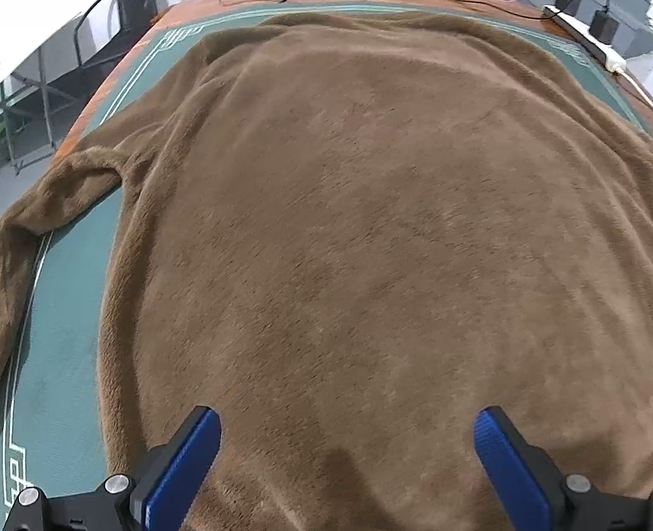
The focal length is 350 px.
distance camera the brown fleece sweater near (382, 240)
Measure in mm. 228 millimetres
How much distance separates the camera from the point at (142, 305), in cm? 21.2 centimetres
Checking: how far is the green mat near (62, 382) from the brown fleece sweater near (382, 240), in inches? 10.4 inches
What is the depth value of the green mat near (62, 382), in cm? 20.6 centimetres
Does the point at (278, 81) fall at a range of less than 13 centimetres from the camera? no
